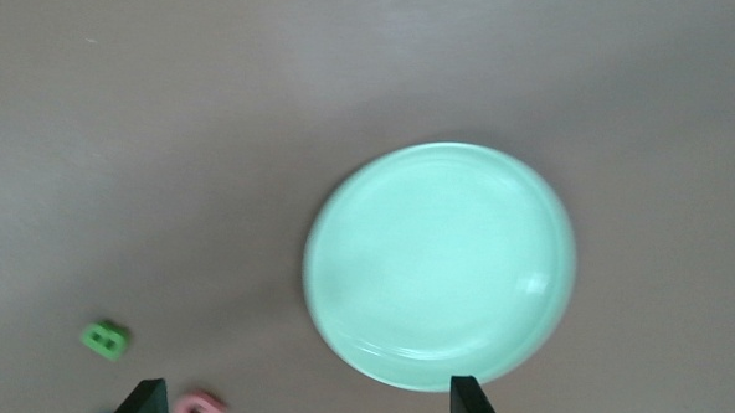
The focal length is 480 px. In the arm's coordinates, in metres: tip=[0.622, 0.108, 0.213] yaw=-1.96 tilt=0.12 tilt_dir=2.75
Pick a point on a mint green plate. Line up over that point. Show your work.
Mint green plate: at (438, 274)
Where the gripper would land: (322, 233)
Gap right in the picture: about 0.091 m
Gap up in the picture: about -0.042 m
Picture right, in the arm's axes = (cos(yaw), sin(yaw)) = (cos(-1.96), sin(-1.96)) = (-0.379, -0.925)
Picture up, in the arm's axes = (-sin(yaw), cos(yaw)) = (0.925, -0.379)
Move = gap right * picture right + gap up * picture up = 0.091 * (-0.379, -0.925) + (-0.042) * (0.925, -0.379) = (-0.073, -0.068) m
Goal = tip + move = (0.622, 0.108) + (-0.073, -0.068) = (0.549, 0.040) m
Length of the move = sqrt((-0.073)^2 + (-0.068)^2) = 0.100 m
Lined up before moving (within 0.02 m)? 0.100 >= 0.02, so no
